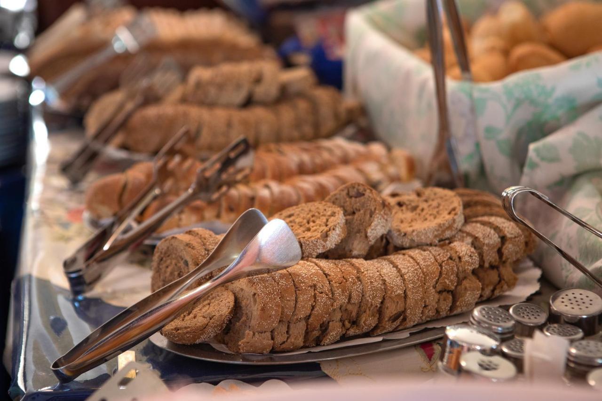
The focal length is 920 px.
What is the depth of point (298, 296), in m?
0.84
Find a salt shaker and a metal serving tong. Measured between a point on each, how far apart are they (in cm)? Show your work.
Salt shaker: at (465, 344), depth ≈ 72.8 cm
Metal serving tong: at (172, 297), depth ≈ 81.7 cm
Difference in the image plane ≈ 24.7 cm
Depth difference = 81.7 − 72.8 = 8.9 cm
Straight-line distance = √(difference in the image plane² + depth difference²) = √(24.7² + 8.9²) = 26.3 cm
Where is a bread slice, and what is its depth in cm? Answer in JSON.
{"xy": [337, 301], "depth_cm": 84.8}
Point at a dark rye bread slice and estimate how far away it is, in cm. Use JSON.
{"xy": [318, 303], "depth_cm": 84.1}
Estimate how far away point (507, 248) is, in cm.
93.8
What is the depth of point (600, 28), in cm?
125.6
